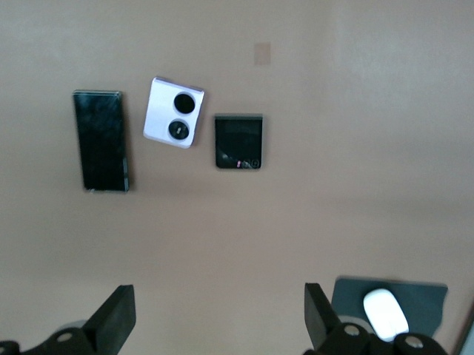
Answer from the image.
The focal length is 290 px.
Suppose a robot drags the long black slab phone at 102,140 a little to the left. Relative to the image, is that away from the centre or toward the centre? away from the centre
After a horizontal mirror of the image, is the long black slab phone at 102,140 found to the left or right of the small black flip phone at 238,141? right
